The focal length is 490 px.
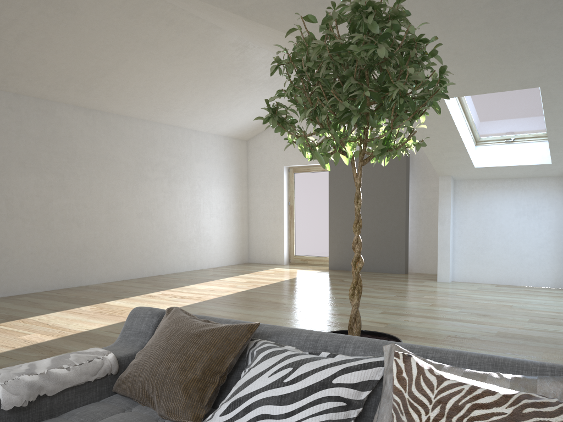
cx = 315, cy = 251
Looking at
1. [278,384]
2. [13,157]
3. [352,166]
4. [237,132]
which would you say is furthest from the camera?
[237,132]

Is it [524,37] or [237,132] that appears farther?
[237,132]

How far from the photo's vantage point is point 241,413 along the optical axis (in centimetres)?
148

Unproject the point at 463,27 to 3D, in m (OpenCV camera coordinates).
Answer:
(1.42, -2.14, 4.67)

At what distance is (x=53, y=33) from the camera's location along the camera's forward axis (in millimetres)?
5800

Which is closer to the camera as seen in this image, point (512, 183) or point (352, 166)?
point (352, 166)

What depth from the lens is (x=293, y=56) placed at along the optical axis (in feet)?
6.29

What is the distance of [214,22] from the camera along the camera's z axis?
646cm

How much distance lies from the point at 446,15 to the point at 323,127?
3287 mm

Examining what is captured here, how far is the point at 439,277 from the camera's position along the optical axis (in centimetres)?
799

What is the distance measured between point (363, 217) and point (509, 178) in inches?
111

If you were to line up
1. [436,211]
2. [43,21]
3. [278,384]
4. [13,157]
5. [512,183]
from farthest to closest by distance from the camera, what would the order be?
[436,211]
[512,183]
[13,157]
[43,21]
[278,384]

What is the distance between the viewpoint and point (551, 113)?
5723 mm

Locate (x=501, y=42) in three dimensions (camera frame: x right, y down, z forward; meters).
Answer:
(1.82, -2.04, 4.77)

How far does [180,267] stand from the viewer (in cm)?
940

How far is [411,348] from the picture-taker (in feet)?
5.19

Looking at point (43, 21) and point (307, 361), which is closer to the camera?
point (307, 361)

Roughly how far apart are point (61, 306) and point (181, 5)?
12.8ft

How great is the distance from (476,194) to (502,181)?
43cm

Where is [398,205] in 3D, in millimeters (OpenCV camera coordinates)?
(1531, -843, 8996)

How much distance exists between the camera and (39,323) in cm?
499

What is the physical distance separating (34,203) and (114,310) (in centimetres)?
248

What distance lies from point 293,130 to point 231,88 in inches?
273
